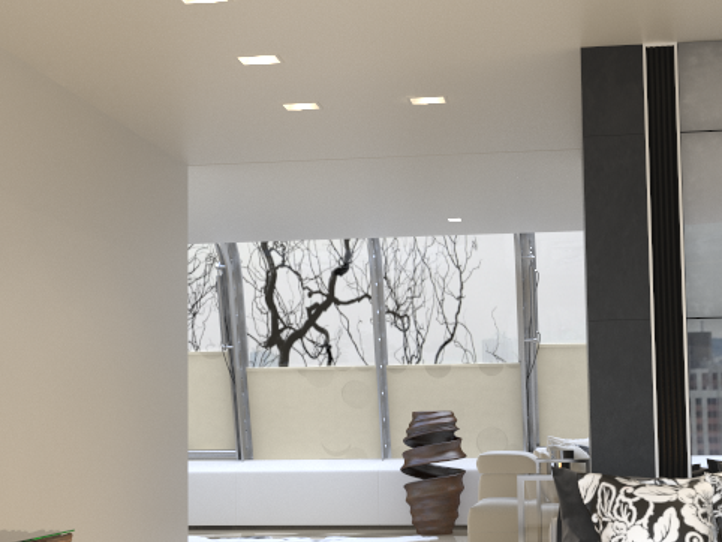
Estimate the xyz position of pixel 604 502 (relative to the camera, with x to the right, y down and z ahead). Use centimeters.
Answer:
(100, 95, 543)

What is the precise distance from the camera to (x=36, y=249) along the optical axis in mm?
6590

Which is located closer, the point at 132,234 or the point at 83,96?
the point at 83,96

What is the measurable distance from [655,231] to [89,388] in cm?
314

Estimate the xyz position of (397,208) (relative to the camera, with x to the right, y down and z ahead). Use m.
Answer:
(0.31, -0.52, 11.11)

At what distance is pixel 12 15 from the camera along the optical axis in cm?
580

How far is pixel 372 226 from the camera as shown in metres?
12.1

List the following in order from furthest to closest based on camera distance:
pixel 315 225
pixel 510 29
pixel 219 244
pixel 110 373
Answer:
pixel 219 244 > pixel 315 225 > pixel 110 373 > pixel 510 29

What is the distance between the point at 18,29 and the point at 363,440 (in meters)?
9.04

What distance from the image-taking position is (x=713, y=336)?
240 inches

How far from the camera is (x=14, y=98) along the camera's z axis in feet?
21.0

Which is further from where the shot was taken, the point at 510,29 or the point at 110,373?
the point at 110,373

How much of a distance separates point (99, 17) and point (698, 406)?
3205 mm

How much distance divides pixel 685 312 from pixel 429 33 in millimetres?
1747

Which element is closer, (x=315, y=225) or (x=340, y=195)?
(x=340, y=195)

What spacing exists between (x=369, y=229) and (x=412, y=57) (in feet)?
19.1

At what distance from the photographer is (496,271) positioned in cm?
1391

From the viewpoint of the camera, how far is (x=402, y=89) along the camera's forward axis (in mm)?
7115

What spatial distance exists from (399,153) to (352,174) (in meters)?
0.80

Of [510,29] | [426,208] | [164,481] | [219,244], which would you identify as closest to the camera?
[510,29]

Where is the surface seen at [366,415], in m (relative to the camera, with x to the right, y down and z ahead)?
(0.06, 1.57, 14.34)

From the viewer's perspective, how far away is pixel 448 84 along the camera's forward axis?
7029 millimetres

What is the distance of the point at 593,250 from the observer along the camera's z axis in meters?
6.23
